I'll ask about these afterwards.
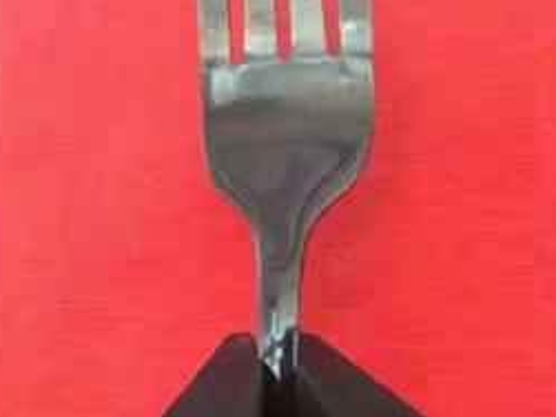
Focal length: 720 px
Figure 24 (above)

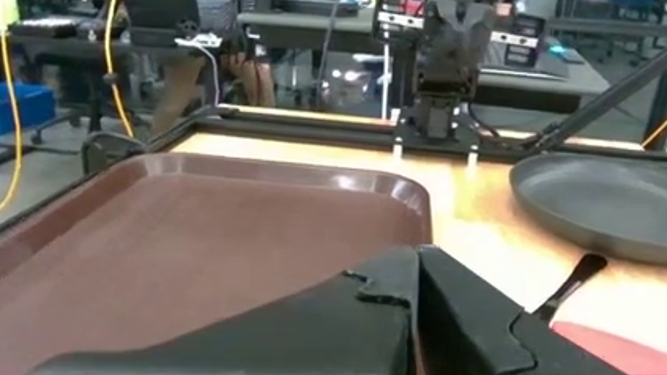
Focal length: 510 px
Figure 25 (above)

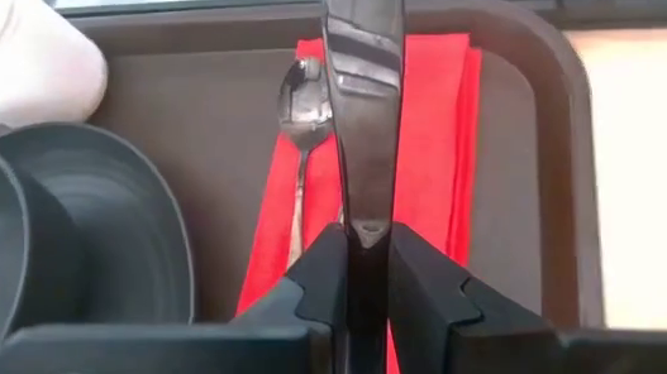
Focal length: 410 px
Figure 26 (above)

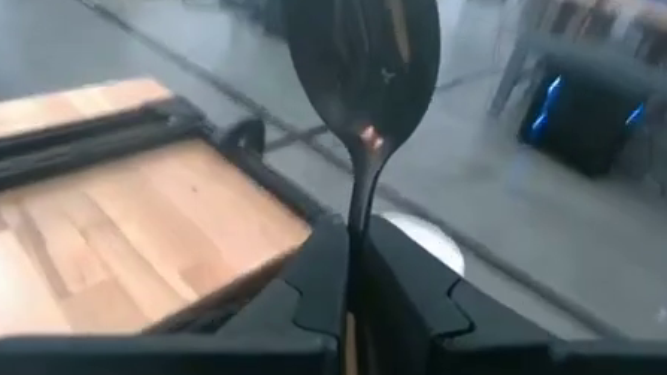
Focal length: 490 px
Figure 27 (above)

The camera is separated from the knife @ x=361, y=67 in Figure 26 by 8.6 cm.
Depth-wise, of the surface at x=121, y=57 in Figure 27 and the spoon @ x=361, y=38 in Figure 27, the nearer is the spoon @ x=361, y=38 in Figure 27.
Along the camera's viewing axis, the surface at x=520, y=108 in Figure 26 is 21.9 cm out.
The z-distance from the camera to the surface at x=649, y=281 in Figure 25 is 45.2 cm.
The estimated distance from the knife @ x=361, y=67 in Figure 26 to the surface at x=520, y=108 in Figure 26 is 16.5 cm.
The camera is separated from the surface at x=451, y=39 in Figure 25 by 54.0 cm.
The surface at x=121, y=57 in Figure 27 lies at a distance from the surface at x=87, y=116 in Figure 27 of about 234.6 cm.
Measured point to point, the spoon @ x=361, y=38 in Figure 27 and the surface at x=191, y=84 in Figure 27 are 262.3 cm apart.
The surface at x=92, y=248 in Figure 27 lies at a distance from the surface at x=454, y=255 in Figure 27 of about 31.4 cm.
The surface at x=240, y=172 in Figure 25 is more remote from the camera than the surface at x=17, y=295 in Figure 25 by 22.9 cm.
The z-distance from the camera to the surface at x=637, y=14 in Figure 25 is 361.7 cm.
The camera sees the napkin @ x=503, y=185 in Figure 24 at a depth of 11.4 cm.
